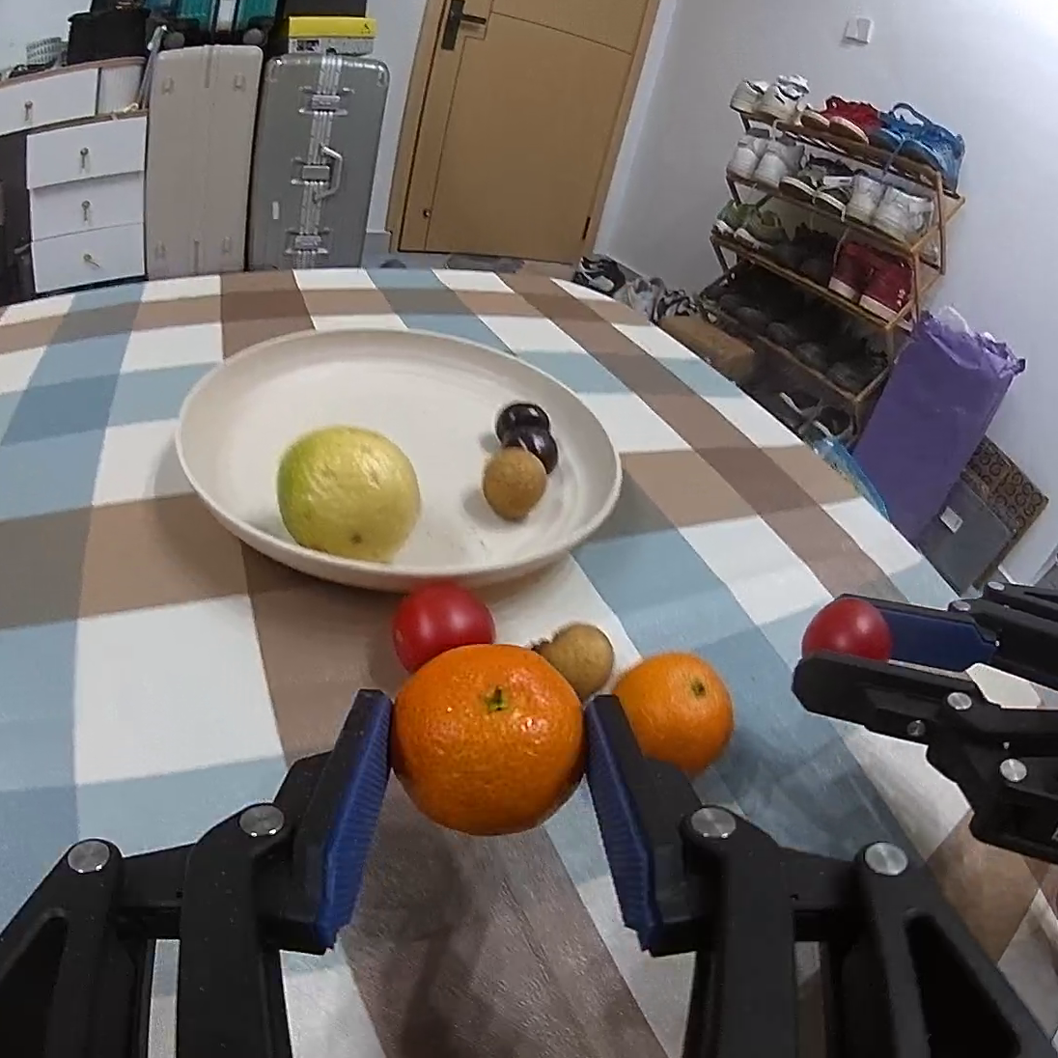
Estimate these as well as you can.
Roughly how far is the yellow-green guava seen at (349, 491) from the cream plate seen at (398, 378) in the actual scene? (in meters)

It's about 0.187 m.

Roughly how far is the small brown fruit seen at (580, 657) from the shoe rack seen at (832, 238) in the actual scene? (in meters)

It's about 2.011 m.

How broad is the yellow-green guava seen at (349, 491)? (in meters)

It's about 0.059 m across.

Which of the cream plate seen at (398, 378) or the purple bag seen at (933, 412) is the shorter distance from the camera?

The cream plate is nearer.

Give the depth of the small brown fruit seen at (580, 657) relative to the camera. (in meters)

That's 0.216 m.

the depth at the shoe rack seen at (832, 238)? (in meters)

1.513 m.

What distance separates the yellow-green guava seen at (349, 491) from the camera? (in meters)

About 0.220 m from the camera.

